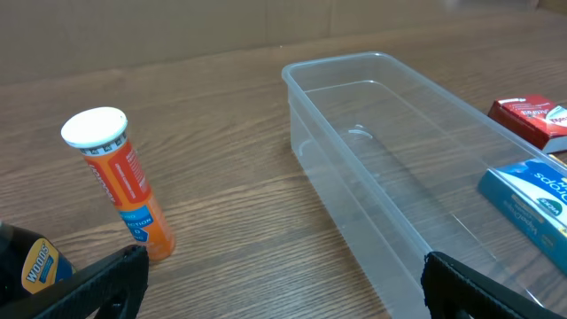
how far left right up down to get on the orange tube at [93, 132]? Left: 0.107 meters / up: 0.016 meters.
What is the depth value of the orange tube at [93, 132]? About 0.161 meters.
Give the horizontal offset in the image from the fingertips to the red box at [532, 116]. Right: 0.313 meters.
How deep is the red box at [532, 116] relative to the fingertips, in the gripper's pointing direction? About 0.277 meters.
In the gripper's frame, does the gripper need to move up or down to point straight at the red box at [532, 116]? Down.
